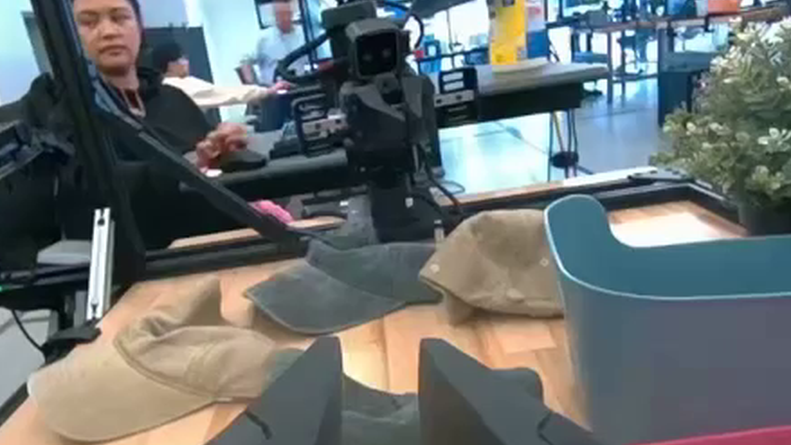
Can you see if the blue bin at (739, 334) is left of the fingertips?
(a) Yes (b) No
b
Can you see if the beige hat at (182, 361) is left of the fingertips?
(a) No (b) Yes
b
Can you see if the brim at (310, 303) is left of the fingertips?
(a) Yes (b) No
a
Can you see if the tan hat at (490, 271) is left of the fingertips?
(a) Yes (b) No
b
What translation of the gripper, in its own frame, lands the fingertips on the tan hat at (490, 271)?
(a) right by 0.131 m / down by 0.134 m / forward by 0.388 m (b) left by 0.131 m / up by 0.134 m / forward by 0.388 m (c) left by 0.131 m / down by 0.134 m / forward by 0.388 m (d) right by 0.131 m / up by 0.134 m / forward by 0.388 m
a
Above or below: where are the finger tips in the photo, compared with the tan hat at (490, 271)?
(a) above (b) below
b
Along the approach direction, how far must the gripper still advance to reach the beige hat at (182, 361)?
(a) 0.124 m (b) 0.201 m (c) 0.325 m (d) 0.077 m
c
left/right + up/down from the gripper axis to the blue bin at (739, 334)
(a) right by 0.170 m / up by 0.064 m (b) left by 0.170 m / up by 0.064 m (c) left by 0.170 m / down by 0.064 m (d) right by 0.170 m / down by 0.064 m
d
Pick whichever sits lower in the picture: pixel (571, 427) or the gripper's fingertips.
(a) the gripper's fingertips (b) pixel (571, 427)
b
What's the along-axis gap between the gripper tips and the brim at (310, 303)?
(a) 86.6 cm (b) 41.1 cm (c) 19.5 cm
b
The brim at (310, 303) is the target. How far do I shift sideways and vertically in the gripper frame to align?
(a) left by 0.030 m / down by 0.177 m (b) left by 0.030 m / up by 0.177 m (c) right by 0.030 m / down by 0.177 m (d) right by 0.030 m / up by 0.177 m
a
